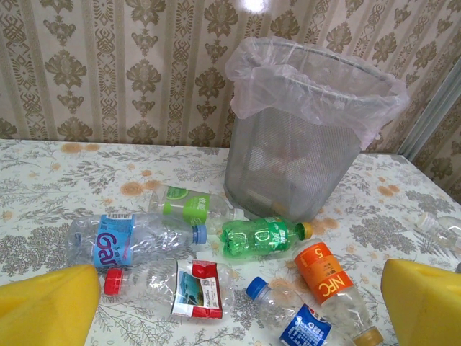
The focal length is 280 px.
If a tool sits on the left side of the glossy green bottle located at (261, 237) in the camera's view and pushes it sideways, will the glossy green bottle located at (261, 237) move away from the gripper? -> Yes
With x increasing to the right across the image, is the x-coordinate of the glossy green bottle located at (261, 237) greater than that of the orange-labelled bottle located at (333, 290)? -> No
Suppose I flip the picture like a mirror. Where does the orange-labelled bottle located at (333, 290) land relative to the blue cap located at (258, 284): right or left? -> Left
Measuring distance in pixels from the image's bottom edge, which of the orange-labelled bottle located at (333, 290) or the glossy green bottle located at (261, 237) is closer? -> The orange-labelled bottle
